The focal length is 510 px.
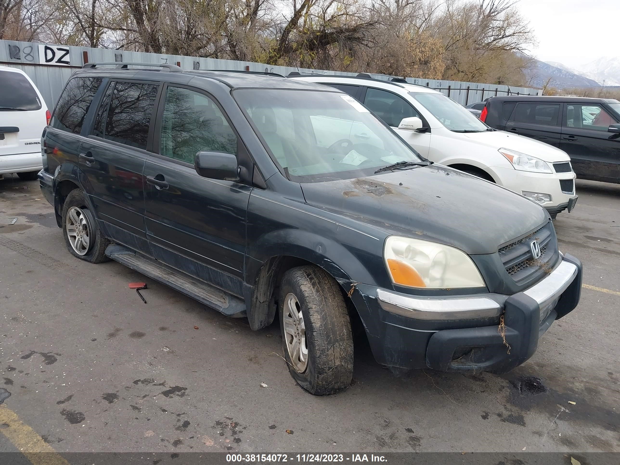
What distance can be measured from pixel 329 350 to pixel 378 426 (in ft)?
1.63

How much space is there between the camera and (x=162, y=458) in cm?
252

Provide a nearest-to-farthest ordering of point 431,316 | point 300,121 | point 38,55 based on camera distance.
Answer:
point 431,316 → point 300,121 → point 38,55

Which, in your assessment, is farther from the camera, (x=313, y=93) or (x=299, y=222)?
(x=313, y=93)

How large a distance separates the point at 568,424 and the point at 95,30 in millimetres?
19324

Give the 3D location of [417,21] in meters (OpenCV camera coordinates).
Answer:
(7.76, -15.25, 36.75)

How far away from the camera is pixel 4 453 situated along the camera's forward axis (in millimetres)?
2523

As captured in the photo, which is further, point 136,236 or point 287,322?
point 136,236

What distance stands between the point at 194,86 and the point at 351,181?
55.2 inches

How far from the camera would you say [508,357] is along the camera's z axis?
105 inches

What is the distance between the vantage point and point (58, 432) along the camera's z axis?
8.75ft

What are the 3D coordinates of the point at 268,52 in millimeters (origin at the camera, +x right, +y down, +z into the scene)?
(-1748, -7686, 21688)

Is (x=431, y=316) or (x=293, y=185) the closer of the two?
(x=431, y=316)

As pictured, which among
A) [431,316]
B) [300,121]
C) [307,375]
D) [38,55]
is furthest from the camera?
[38,55]

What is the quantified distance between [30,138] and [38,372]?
5.87m

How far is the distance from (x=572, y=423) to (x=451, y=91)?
24367mm

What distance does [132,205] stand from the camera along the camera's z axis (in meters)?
4.17

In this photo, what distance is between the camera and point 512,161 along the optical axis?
254 inches

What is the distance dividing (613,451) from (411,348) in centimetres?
122

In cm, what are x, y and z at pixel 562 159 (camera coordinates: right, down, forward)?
(339, -98, 685)

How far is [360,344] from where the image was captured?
3.68 meters

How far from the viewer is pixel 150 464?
2.48 m

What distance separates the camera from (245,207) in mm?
3258
